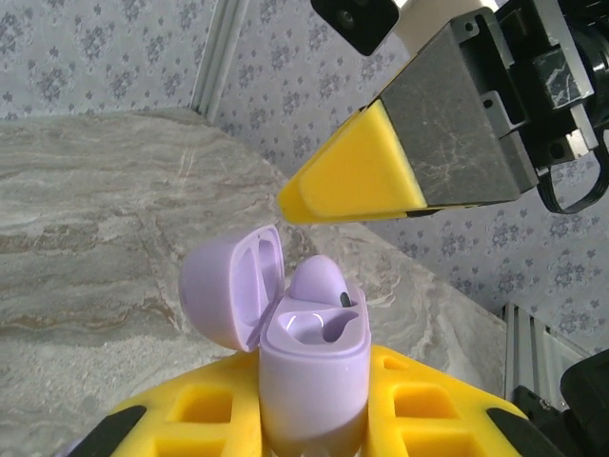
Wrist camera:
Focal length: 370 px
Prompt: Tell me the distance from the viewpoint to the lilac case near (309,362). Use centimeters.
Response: Approx. 6.1 centimeters.

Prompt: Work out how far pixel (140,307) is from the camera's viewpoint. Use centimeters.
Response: Approx. 34.4 centimeters.

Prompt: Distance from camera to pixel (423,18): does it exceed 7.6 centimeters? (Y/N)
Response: Y.

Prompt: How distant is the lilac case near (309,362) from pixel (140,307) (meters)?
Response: Approx. 0.328 meters.

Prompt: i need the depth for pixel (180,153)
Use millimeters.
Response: Approx. 599 millimeters.

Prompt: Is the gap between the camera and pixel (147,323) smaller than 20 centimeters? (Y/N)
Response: N.

